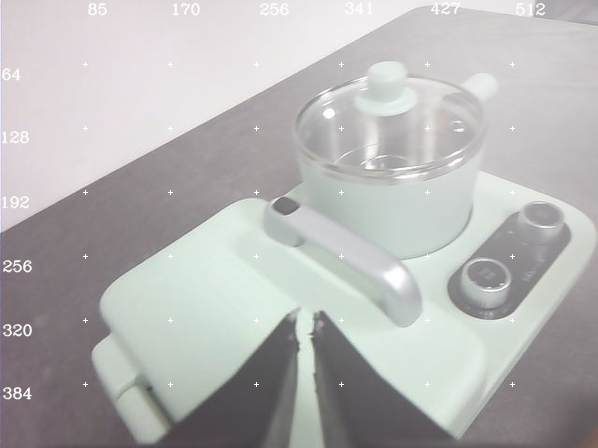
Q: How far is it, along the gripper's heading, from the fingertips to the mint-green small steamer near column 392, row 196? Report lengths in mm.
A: around 196mm
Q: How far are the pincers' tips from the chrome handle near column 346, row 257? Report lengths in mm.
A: around 157mm
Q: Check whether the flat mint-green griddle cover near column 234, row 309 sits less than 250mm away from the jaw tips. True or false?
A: true
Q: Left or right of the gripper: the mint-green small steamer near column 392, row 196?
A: right
